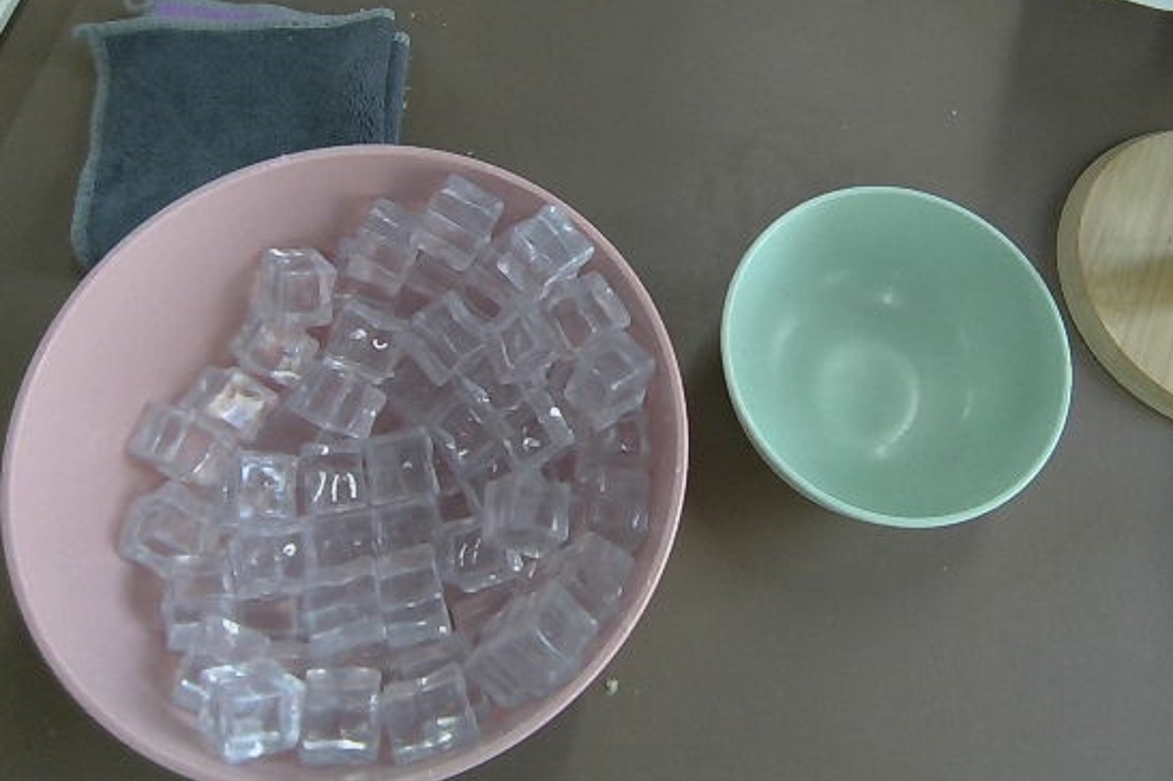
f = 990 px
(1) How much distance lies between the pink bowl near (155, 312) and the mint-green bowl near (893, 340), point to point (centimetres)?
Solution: ~27.9 centimetres
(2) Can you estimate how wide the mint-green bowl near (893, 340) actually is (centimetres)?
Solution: ~13.4 centimetres
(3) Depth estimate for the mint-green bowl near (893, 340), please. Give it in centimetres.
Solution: ~41.9 centimetres
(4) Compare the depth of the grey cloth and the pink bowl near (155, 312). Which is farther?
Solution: The grey cloth
